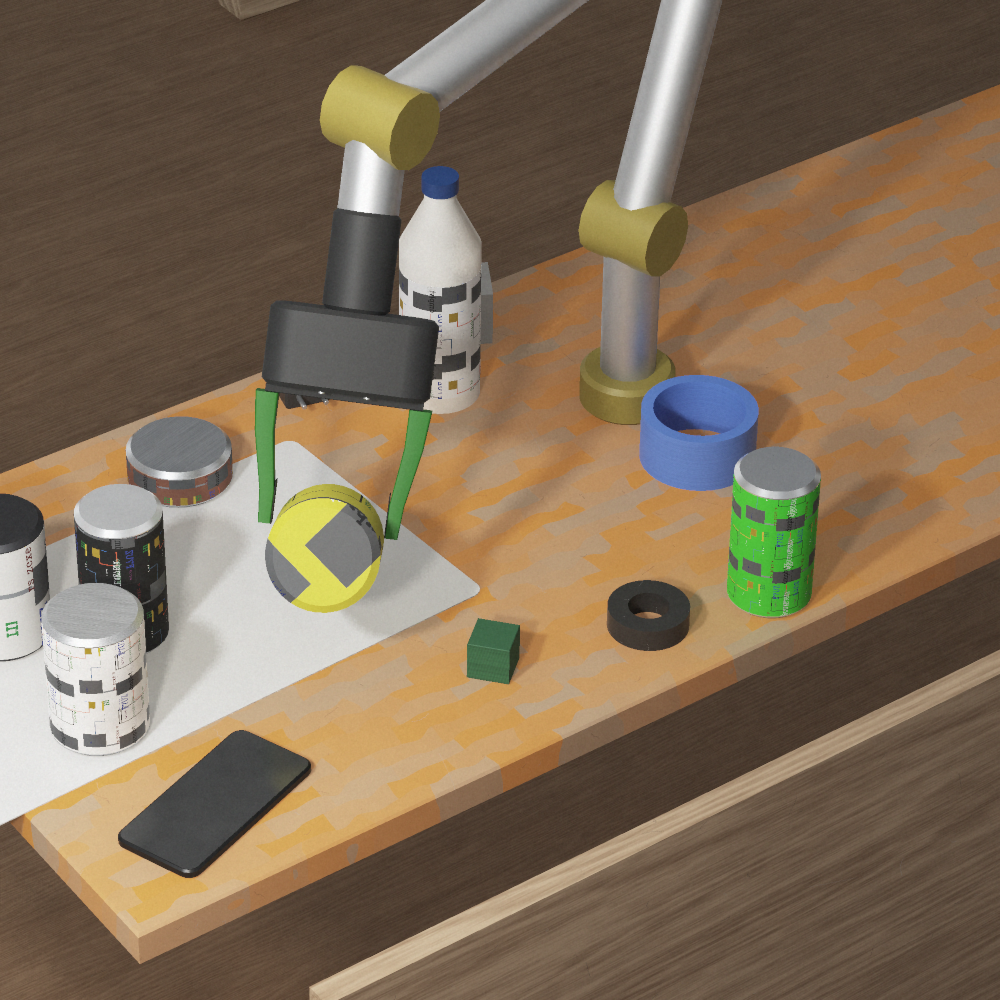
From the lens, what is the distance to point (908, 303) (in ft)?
10.46

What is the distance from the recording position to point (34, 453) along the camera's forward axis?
4457 mm

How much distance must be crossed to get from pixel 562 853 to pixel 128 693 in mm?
1292

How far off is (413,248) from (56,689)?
0.52 m

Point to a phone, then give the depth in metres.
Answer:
(214, 803), 2.644 metres

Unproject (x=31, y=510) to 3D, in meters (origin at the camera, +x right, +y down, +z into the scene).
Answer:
(-0.351, 0.008, 2.751)

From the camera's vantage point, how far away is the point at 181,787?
265.7 centimetres

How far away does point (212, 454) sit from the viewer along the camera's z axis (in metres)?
2.94

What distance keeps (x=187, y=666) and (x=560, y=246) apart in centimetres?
213.7

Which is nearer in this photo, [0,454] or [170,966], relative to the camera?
[170,966]

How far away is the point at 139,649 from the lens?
2.66 m

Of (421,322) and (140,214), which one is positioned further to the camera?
(140,214)

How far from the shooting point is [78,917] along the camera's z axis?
12.484 feet

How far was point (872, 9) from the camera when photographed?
5.36 metres

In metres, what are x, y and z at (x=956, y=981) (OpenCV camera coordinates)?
(0.340, 0.358, 2.731)

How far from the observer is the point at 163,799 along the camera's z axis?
2646mm

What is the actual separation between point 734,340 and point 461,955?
3.047 ft

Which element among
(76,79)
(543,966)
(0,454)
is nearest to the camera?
(543,966)
